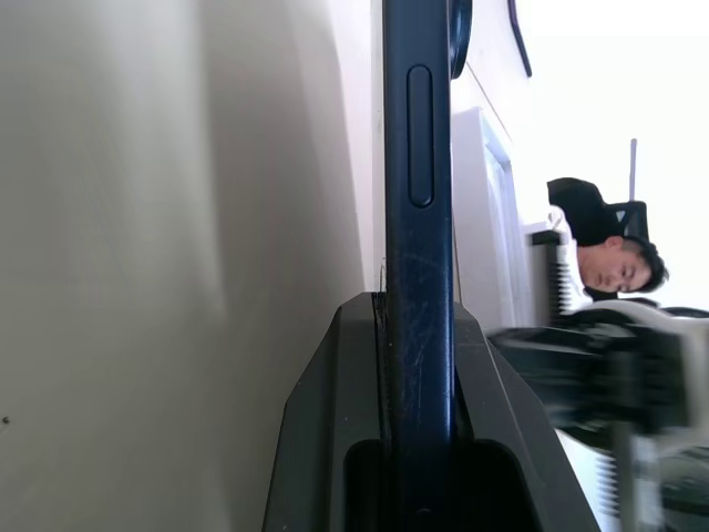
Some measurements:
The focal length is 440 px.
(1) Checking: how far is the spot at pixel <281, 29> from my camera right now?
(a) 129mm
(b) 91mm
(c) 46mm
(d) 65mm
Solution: (a)
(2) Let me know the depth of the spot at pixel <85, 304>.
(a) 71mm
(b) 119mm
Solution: (a)
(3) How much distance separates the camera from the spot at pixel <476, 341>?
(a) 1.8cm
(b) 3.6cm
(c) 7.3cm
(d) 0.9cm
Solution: (c)
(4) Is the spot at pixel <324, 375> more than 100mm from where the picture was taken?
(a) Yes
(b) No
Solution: (b)
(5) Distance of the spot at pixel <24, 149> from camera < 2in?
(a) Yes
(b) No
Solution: (b)
